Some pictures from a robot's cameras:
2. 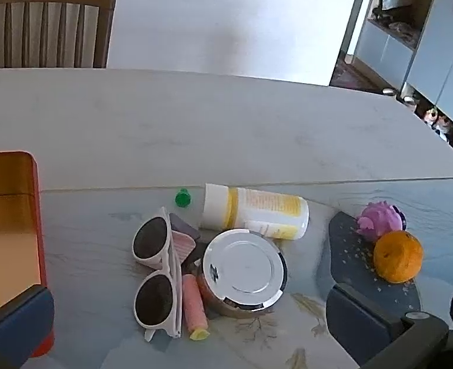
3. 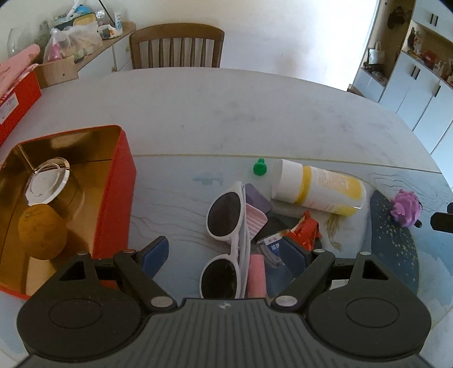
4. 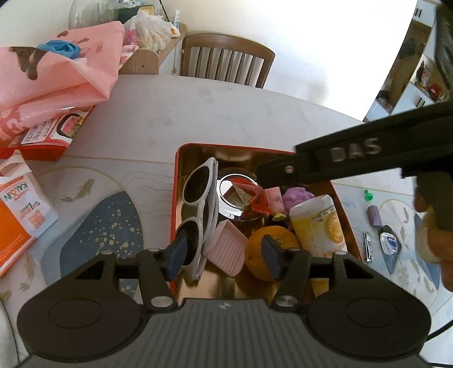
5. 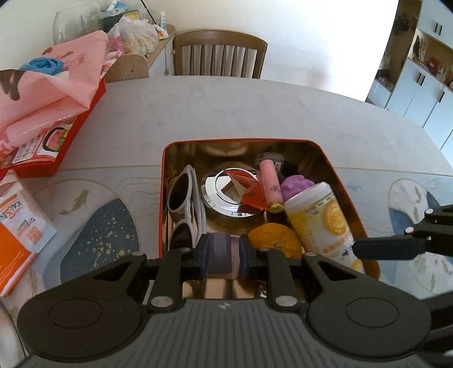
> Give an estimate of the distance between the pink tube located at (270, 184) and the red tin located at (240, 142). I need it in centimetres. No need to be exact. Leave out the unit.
6
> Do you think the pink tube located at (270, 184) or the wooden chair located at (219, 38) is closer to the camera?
pink tube
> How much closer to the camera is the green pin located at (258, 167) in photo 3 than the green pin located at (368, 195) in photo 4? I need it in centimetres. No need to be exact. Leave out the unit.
7
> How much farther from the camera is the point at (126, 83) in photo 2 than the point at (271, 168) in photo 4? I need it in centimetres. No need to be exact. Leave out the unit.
55
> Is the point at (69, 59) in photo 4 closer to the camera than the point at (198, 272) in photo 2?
Yes.
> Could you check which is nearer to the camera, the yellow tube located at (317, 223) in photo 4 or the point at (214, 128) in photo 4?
yellow tube located at (317, 223) in photo 4
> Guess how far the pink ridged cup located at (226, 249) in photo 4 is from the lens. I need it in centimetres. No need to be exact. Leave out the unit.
20
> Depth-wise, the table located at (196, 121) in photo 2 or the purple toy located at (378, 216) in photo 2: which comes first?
purple toy
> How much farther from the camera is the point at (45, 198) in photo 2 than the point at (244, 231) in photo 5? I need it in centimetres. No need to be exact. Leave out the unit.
22
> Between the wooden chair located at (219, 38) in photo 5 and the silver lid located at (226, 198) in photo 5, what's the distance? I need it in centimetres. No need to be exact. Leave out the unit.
96
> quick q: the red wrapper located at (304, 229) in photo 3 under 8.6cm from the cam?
No.
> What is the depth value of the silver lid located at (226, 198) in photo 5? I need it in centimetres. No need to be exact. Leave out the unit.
21
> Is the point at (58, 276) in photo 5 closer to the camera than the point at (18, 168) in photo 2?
Yes.
